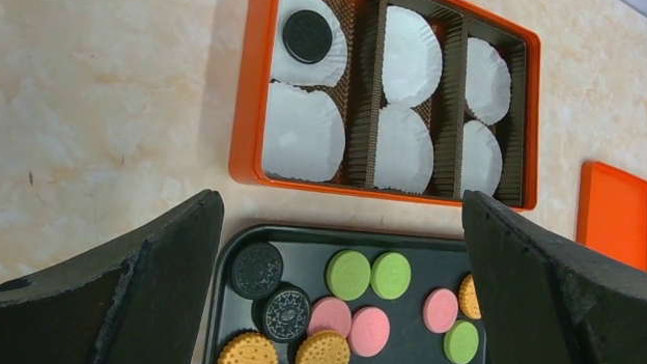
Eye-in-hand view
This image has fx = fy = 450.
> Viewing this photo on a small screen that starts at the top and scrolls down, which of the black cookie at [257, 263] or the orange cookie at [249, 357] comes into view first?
The black cookie.
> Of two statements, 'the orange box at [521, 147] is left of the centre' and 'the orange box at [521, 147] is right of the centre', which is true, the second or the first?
The second.
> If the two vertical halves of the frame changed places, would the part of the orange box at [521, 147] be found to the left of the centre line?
Yes.
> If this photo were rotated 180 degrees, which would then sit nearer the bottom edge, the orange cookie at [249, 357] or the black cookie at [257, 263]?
The black cookie.
